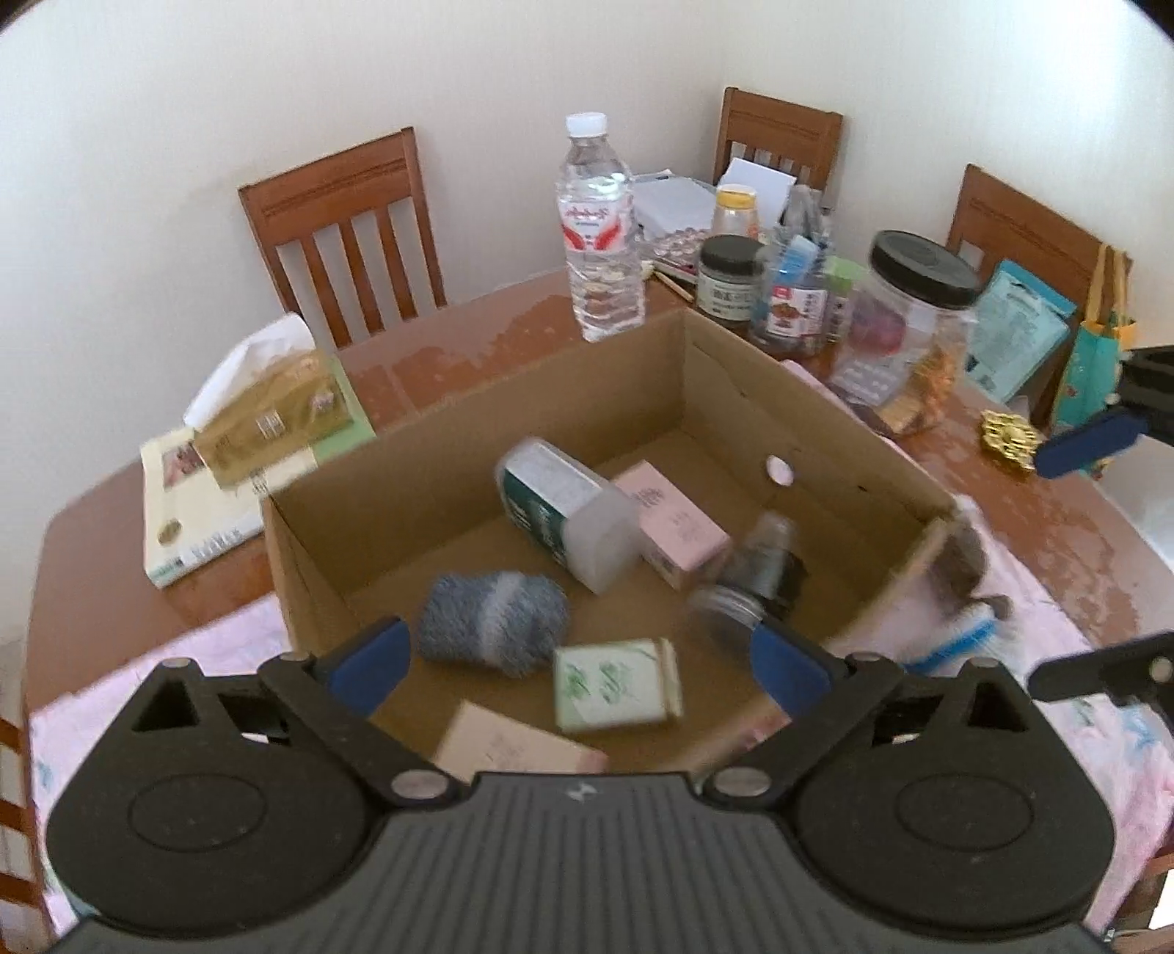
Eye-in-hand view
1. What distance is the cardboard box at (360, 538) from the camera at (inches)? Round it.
12
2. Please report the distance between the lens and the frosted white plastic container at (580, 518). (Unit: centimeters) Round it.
29
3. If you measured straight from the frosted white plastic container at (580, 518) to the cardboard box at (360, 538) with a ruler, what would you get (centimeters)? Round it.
14
